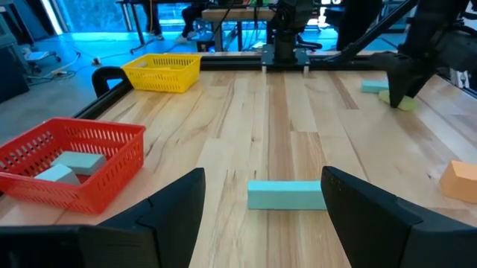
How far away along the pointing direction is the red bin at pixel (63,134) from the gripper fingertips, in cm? 22.5 cm.
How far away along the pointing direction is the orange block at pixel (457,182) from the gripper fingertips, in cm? 12.9 cm.
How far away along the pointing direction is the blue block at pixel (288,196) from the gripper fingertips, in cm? 12.0 cm.
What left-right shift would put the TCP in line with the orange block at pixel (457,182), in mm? Right by 223 mm.
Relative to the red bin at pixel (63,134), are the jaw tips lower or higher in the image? Lower.
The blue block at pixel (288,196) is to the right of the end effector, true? Yes.
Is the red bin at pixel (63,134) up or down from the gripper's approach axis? Down.
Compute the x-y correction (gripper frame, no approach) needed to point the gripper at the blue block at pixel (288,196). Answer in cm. Right by 3.9 cm / down by 9.0 cm.
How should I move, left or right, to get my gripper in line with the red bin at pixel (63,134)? Left.
